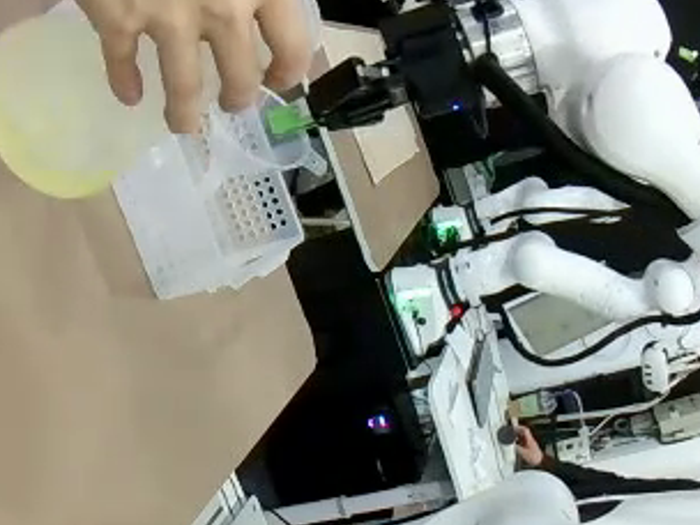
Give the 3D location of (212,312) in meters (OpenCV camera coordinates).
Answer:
(-0.128, 0.046, 0.774)

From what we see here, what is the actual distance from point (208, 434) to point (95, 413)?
157 millimetres

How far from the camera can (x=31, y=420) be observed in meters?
0.492

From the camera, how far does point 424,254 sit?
236.3cm

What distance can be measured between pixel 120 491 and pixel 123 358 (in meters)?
0.107

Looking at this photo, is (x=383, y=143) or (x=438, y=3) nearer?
(x=438, y=3)

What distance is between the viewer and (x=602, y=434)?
5.115 m

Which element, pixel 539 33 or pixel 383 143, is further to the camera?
pixel 383 143

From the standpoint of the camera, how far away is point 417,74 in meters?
0.686

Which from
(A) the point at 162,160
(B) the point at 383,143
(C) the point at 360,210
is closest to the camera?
(A) the point at 162,160

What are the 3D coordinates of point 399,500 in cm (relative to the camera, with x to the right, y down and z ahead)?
(13.3, 60.8, 207.6)

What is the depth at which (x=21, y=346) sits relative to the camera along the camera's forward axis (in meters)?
0.505

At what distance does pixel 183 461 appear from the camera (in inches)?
25.43

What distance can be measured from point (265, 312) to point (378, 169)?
1.288 metres

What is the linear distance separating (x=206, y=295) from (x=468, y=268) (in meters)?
1.202

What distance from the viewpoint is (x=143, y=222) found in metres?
0.673

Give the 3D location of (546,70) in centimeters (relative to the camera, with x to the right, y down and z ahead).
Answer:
(16.5, -16.3, 67.6)

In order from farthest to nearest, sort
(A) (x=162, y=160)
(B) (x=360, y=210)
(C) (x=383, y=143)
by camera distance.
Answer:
1. (C) (x=383, y=143)
2. (B) (x=360, y=210)
3. (A) (x=162, y=160)

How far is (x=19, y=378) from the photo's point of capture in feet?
1.617

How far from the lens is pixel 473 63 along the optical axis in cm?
68.5

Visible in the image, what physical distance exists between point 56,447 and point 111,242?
196 mm

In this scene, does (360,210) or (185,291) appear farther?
(360,210)

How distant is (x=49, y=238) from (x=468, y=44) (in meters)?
0.372
